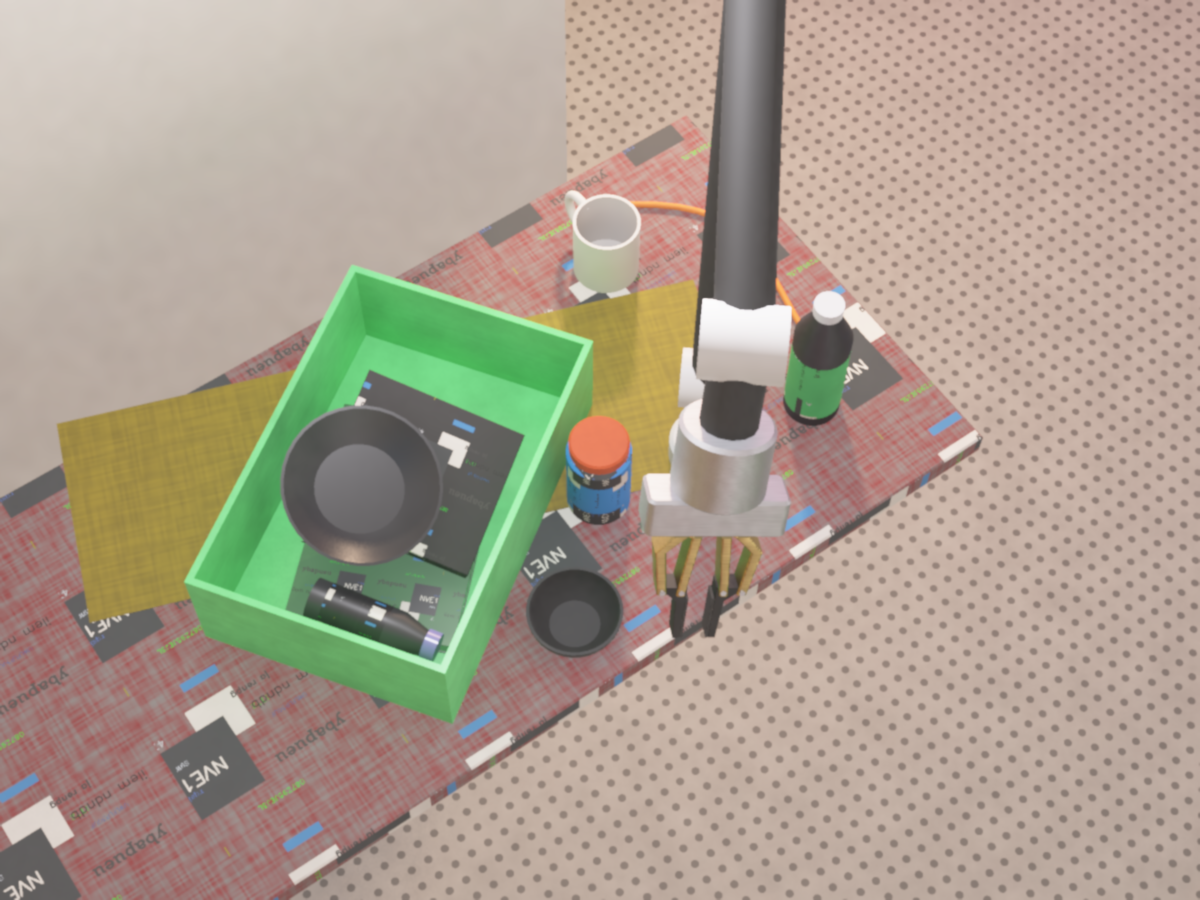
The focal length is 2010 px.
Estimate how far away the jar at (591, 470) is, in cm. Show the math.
Physical size ≈ 6.2 cm
Edge pixels: (566, 470), (630, 470)
Apparent size = 630 − 566 = 64 px
Depth = focal length × physical size / apparent size = 2010 × 6.2 / 64 = 194.7 cm
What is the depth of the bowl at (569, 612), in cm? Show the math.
Physical size ≈ 9.4 cm
Edge pixels: (526, 612), (623, 612)
Apparent size = 623 − 526 = 97 px
Depth = focal length × physical size / apparent size = 2010 × 9.4 / 97 = 194.8 cm
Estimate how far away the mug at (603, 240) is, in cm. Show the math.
Physical size ≈ 10.3 cm
Edge pixels: (603, 195), (603, 292)
Apparent size = 292 − 195 = 97 px
Depth = focal length × physical size / apparent size = 2010 × 10.3 / 97 = 213.4 cm
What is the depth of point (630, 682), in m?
2.854
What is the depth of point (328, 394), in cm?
206.8
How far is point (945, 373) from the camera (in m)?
3.114
